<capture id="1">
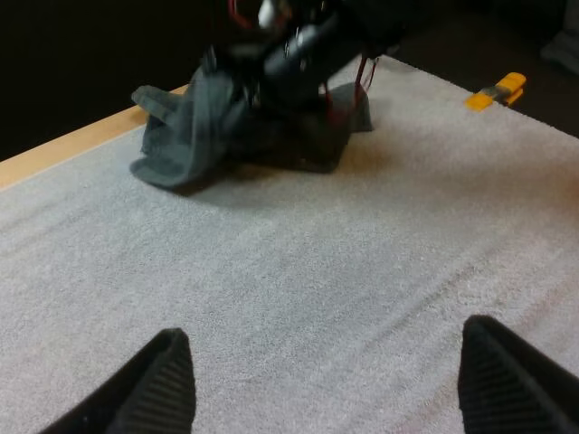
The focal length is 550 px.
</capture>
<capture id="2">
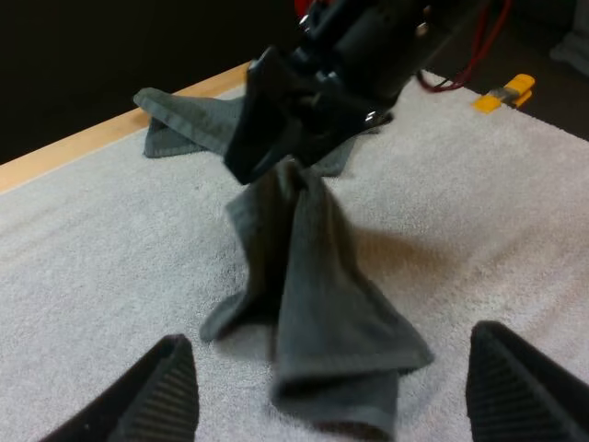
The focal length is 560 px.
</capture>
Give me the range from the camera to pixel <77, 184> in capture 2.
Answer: Its depth is about 0.646 metres.
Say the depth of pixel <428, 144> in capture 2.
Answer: Pixel <428, 144> in capture 2 sits about 0.688 metres away.
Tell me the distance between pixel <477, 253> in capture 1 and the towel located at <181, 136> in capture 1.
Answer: Best guess: 0.378 metres.
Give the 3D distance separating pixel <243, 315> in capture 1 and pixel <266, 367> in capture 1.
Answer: Looks like 0.059 metres.
